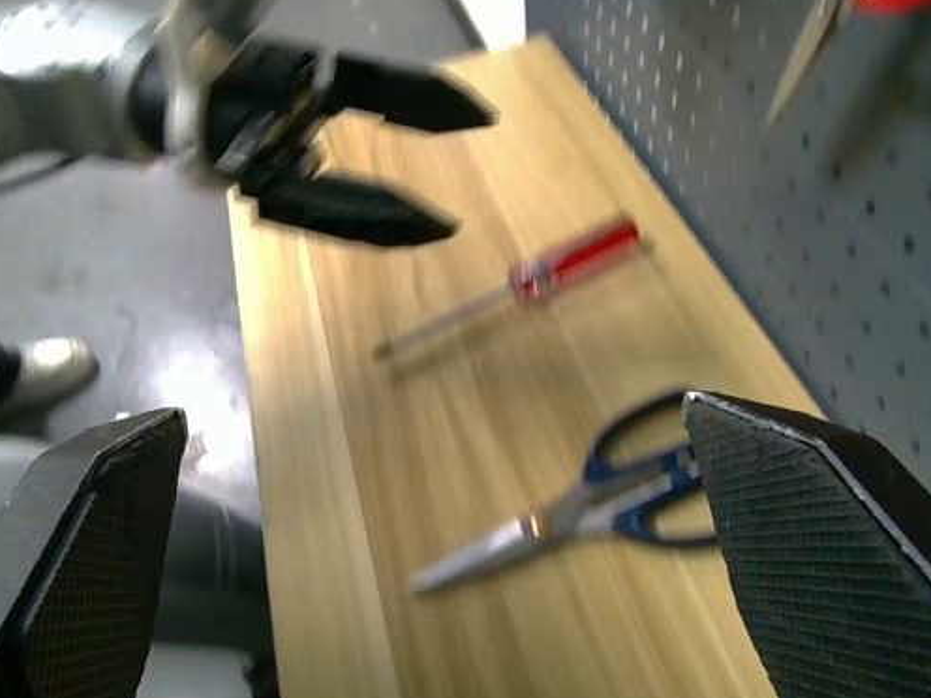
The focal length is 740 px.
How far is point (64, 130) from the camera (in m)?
0.315
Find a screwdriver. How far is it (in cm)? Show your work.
Position in the image: (535, 278)
Edges: (374, 353), (639, 233)
Span in pixels = √((639 - 374)² + (353 - 233)²) = 291 px
Actual span ≈ 17.8 cm
Depth = focal length × actual span / span in pixels = 740 × 17.8 / 291 = 45.3 cm
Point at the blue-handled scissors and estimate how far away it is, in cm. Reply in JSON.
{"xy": [614, 498], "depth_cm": 35.2}
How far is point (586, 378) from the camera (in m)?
0.398
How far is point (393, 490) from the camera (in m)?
0.380
